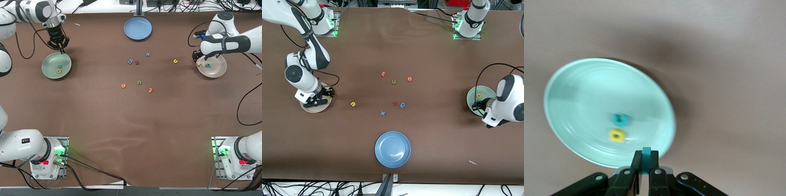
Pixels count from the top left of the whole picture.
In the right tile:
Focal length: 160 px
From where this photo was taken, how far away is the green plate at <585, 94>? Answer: 245 millimetres
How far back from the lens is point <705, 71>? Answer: 216 millimetres
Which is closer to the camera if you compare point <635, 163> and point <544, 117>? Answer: Point <635, 163>
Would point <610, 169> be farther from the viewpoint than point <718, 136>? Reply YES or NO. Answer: YES
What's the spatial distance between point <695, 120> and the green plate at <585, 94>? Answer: 178 millimetres
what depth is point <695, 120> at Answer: 253 millimetres
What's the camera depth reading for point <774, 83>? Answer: 214 millimetres
